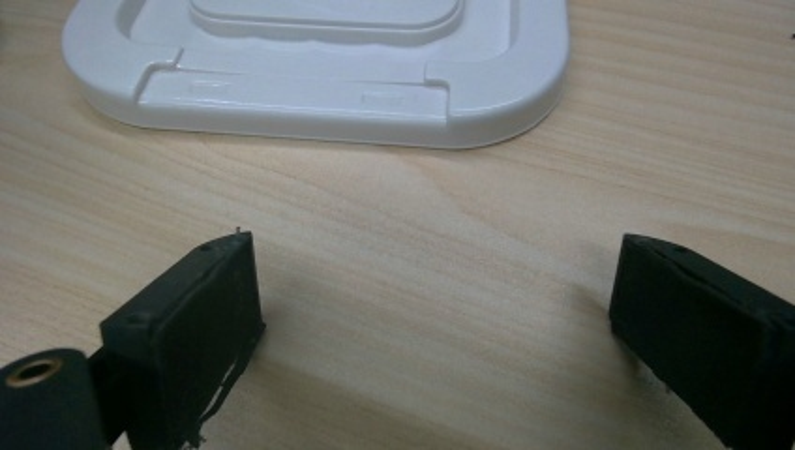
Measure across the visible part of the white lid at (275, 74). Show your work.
Actual size ≈ 14.8 cm
Endpoints: (75, 74), (563, 74)
Size in the image = 563 - 75 = 488 px
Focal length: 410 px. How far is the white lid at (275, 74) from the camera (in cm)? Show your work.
Distance from the camera = focal length · actual size / size in the image = 410 · 14.8 / 488 = 12.4 cm
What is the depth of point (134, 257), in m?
0.109
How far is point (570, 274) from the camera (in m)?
0.105
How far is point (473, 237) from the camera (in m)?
0.111
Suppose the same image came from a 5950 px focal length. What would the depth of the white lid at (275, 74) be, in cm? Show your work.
Distance from the camera = focal length · actual size / size in the image = 5950 · 14.8 / 488 = 180.5 cm
